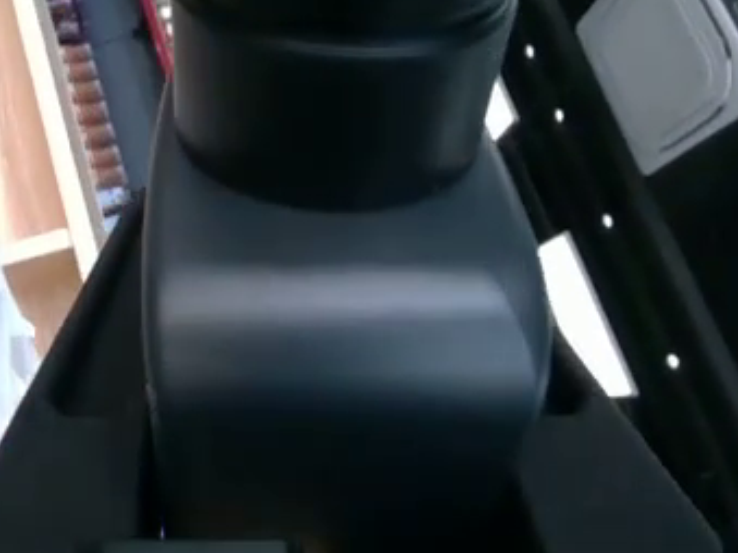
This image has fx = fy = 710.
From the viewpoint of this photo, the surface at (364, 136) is 6.5 cm away.
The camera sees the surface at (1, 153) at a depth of 68.7 cm.
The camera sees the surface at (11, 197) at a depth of 67.8 cm.
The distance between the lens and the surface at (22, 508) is 6.6 cm.
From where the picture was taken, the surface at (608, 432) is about 8.8 cm away.
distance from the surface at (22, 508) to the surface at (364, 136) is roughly 4.9 cm
